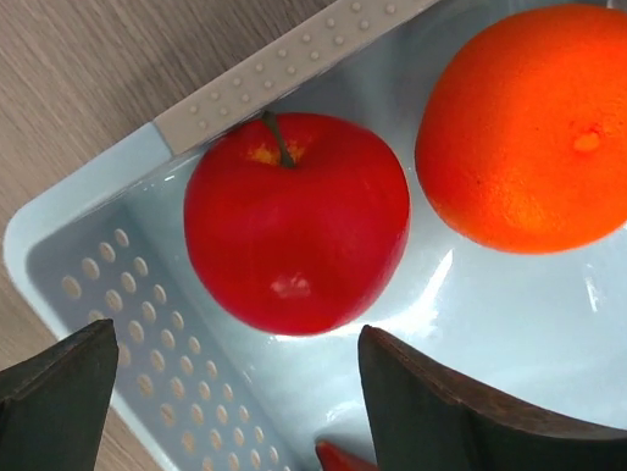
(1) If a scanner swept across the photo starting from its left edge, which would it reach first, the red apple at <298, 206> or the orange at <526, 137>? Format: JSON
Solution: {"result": "the red apple"}
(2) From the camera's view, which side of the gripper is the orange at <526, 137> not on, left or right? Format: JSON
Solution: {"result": "left"}
